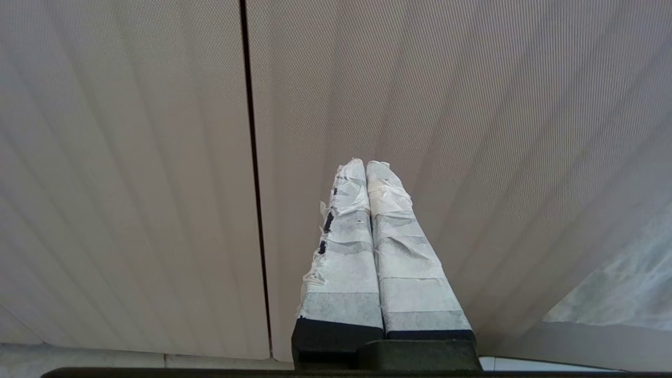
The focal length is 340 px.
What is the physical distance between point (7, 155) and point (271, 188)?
24.0cm

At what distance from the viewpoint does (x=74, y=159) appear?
30.9cm

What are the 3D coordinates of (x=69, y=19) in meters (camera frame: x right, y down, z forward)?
(-0.182, -0.117, 0.229)

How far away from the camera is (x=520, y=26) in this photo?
0.756 ft

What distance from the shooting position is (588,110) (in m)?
0.27

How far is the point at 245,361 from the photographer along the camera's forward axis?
0.64 metres

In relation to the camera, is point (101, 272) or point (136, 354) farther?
point (136, 354)

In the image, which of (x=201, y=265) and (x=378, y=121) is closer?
(x=378, y=121)

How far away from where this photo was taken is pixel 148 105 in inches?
10.65

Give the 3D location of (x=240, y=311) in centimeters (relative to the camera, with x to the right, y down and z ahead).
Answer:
(-14.3, 17.5, 50.0)

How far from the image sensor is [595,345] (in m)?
0.59

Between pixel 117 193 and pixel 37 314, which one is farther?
pixel 37 314

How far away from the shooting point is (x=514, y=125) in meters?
0.28

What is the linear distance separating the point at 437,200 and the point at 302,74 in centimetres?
18.1

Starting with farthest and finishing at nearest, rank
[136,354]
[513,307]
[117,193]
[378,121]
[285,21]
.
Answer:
[136,354], [513,307], [117,193], [378,121], [285,21]

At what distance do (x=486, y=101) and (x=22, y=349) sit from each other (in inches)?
34.79

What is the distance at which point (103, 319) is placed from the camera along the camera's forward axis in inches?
21.05

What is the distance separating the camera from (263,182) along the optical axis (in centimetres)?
32.5

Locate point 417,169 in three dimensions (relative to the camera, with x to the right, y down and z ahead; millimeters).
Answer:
(74, -22, 314)

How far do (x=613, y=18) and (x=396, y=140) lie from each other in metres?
0.17

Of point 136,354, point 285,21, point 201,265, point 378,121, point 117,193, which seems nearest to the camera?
point 285,21

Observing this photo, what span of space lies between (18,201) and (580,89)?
1.743 ft

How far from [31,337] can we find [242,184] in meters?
0.58
